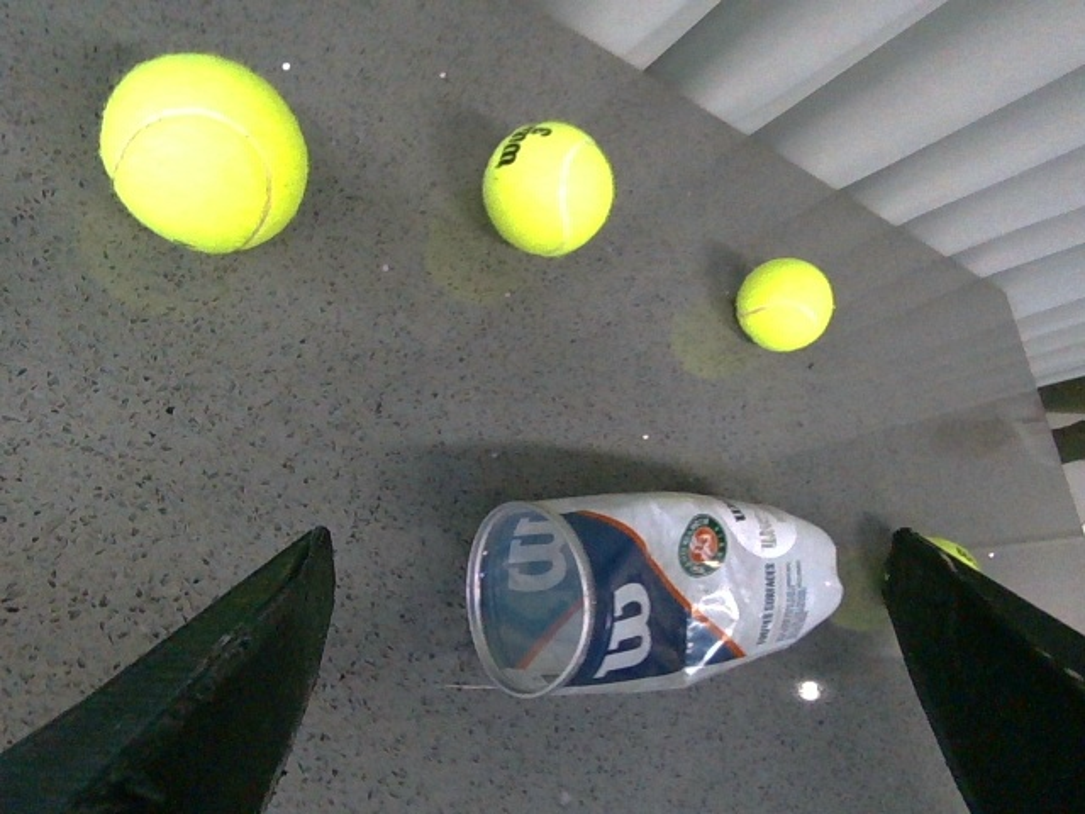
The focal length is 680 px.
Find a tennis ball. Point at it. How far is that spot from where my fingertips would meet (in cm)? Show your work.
Where the fingertips would meet: at (601, 559), depth ≈ 10.2 cm
Tennis ball: at (205, 156), depth ≈ 22.2 cm
Ahead = object depth - fingertip depth = 22.2 - 10.2 = 12.0 cm
Right of the fingertips ≈ -12.0 cm
Down from the fingertips ≈ -10.7 cm
Straight-line distance = sqrt(ahead^2 + right^2 + down^2) = sqrt(12.0^2 + (-12.0)^2 + (-10.7)^2) = 20.1 cm
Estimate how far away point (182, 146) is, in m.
0.220
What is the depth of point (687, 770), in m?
0.350
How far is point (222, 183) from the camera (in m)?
0.226
